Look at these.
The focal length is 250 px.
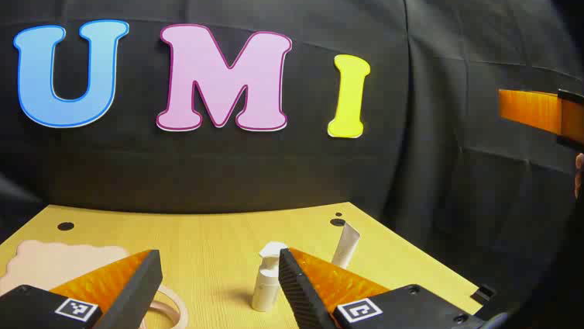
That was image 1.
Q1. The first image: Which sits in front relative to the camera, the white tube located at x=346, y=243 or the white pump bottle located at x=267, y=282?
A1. The white pump bottle.

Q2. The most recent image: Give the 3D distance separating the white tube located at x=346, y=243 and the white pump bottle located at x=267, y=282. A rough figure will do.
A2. 18 centimeters.

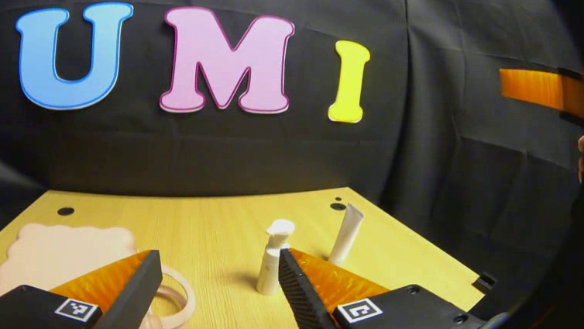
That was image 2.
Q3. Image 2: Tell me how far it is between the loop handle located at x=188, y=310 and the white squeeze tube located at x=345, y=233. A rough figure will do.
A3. 33 centimeters.

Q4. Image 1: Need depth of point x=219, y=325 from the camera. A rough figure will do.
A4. 36 centimeters.

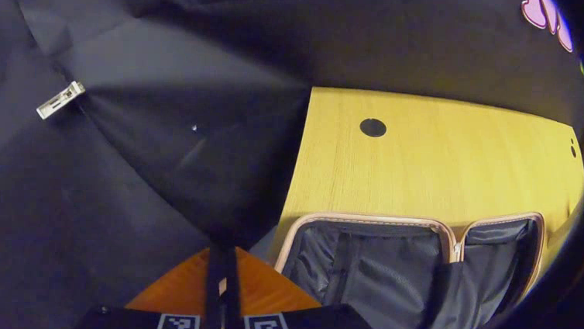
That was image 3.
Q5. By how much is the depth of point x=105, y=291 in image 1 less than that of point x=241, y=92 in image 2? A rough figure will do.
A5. 56 centimeters.

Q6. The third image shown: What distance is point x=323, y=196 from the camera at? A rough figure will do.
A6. 40 centimeters.

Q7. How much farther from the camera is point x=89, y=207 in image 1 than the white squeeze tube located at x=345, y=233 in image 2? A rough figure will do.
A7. 10 centimeters.

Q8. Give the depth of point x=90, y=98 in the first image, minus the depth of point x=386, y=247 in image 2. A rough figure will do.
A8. -19 centimeters.

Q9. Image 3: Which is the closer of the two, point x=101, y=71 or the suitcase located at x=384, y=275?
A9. The suitcase located at x=384, y=275.

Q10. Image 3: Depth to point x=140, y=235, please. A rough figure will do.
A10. 46 centimeters.

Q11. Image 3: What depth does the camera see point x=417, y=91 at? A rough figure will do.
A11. 49 centimeters.

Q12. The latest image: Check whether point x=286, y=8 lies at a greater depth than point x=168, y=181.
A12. No.

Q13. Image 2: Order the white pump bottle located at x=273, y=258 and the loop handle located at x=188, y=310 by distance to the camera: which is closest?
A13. The loop handle.

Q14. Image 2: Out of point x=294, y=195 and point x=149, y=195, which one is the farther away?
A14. Point x=294, y=195.

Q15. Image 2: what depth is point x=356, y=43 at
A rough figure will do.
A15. 74 centimeters.

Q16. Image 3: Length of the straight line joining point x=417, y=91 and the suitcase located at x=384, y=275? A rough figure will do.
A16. 42 centimeters.

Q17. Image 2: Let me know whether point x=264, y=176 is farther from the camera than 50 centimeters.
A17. Yes.

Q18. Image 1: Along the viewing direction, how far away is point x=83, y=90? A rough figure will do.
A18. 43 centimeters.

